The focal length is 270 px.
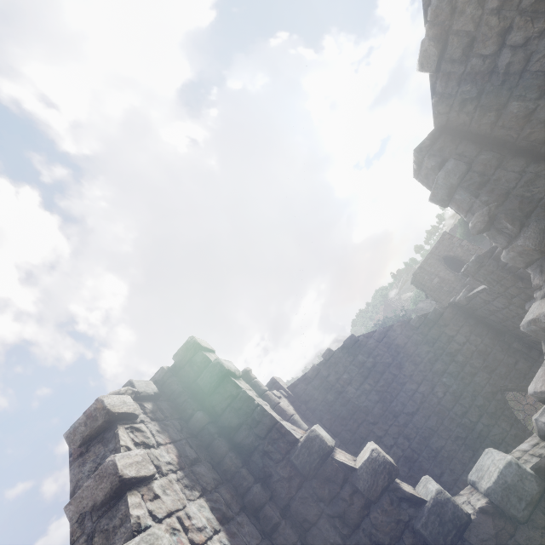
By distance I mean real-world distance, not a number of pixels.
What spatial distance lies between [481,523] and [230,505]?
11.9 feet

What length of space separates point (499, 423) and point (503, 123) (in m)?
11.7

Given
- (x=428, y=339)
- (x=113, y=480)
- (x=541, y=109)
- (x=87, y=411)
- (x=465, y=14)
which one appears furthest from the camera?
(x=428, y=339)

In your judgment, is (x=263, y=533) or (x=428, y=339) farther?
(x=428, y=339)

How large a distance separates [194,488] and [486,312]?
13.2m

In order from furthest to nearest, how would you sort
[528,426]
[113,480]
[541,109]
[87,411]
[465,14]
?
1. [528,426]
2. [541,109]
3. [465,14]
4. [87,411]
5. [113,480]

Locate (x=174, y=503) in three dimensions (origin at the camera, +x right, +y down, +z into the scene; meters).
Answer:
(-1.26, 3.00, 3.54)

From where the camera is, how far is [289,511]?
4566 millimetres

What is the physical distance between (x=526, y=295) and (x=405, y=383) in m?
6.17

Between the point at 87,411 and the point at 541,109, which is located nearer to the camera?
the point at 87,411

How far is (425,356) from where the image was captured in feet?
42.1

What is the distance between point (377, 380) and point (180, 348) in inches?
406

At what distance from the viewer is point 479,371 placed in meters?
12.0

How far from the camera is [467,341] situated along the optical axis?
12.6 m

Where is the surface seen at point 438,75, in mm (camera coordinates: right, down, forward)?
(3506, -4151, 5738)

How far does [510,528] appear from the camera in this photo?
3.74 m

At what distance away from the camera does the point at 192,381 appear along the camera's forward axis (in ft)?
19.7

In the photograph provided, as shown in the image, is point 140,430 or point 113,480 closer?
point 113,480

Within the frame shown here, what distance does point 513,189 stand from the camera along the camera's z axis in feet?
18.3

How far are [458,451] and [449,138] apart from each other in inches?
474

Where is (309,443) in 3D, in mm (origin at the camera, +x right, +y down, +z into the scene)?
(655, 3018, 4816)

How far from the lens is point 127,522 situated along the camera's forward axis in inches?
115

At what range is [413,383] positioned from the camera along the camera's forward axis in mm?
12531
